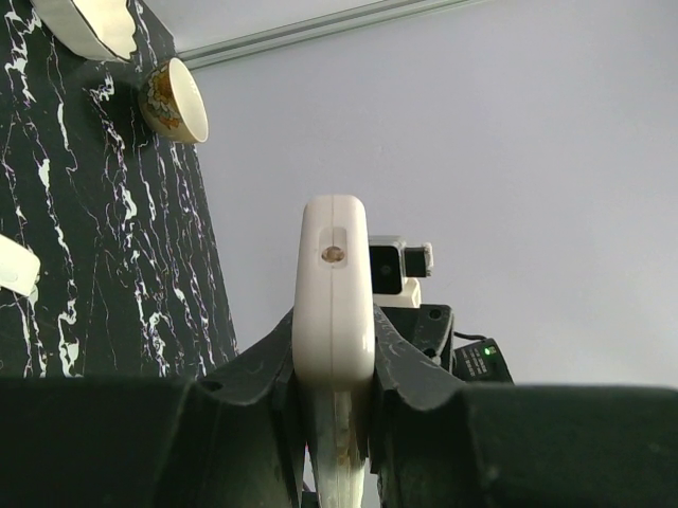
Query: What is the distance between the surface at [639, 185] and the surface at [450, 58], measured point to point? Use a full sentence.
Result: The estimated distance from the surface at [450, 58] to the surface at [639, 185] is 42.2 centimeters.
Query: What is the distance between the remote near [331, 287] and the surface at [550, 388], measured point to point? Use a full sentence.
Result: The estimated distance from the surface at [550, 388] to the remote near [331, 287] is 5.9 centimeters.
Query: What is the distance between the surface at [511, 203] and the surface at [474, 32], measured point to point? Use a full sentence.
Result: The estimated distance from the surface at [474, 32] to the surface at [511, 203] is 33.8 centimeters.
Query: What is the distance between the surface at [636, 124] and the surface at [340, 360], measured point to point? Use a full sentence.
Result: The estimated distance from the surface at [340, 360] to the surface at [636, 124] is 91.1 centimeters.
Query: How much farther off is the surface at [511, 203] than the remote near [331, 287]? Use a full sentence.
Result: Seen from the camera, the surface at [511, 203] lies further off than the remote near [331, 287] by about 68.0 centimeters.
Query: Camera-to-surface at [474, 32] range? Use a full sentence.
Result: The surface at [474, 32] is at a depth of 78.5 centimeters.
